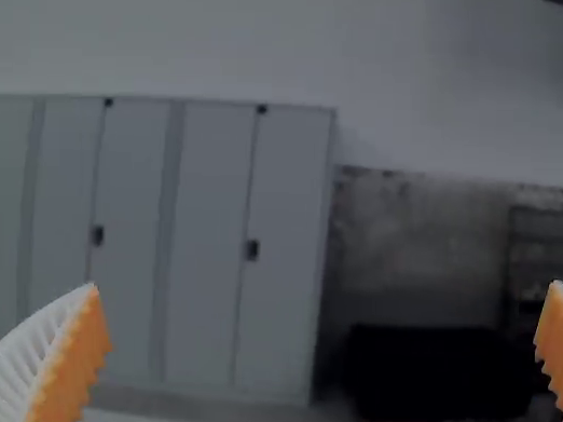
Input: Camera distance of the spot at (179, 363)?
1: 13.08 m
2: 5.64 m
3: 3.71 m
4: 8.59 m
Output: 3
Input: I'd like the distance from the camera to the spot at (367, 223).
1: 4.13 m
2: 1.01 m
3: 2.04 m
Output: 1
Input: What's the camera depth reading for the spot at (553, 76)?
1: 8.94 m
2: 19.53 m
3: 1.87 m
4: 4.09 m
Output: 4
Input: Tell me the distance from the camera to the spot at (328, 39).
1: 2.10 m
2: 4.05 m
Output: 2
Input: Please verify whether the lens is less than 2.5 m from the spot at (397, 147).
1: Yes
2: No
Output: 2
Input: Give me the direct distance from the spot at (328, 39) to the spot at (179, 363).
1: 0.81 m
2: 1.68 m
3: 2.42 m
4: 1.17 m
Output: 3
